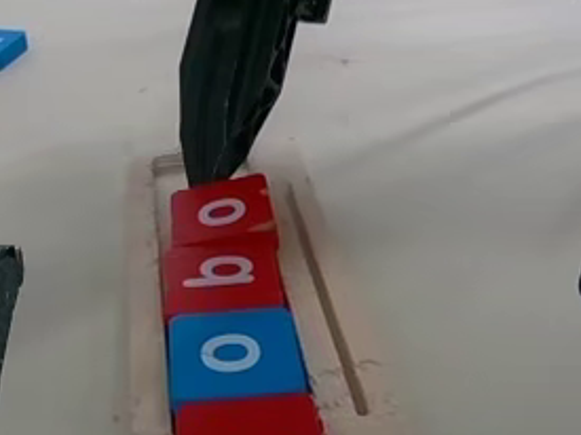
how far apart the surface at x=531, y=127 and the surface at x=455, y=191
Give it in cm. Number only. 6.9
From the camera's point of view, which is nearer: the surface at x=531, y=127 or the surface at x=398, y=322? surface at x=398, y=322
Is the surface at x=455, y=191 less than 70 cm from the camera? yes
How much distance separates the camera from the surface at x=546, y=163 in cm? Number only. 33.6
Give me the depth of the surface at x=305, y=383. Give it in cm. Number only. 20.8
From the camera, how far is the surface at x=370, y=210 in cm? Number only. 30.1
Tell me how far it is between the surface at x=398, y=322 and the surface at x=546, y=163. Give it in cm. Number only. 12.3
